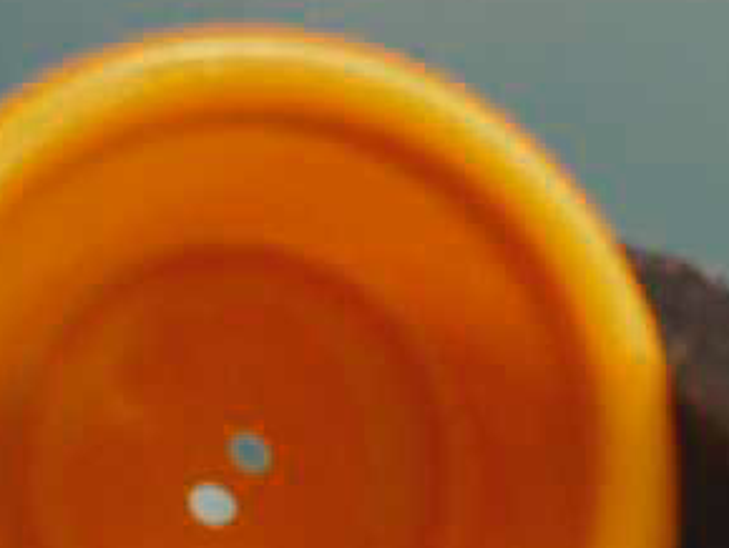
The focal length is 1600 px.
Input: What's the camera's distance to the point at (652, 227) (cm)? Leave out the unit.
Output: 24.9
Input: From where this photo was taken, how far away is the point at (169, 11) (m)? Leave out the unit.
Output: 0.243
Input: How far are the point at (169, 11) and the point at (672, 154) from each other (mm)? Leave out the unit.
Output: 81
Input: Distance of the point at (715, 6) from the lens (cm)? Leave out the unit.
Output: 25.4
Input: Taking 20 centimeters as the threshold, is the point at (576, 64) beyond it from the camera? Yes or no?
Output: Yes
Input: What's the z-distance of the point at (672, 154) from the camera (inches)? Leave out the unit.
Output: 9.9
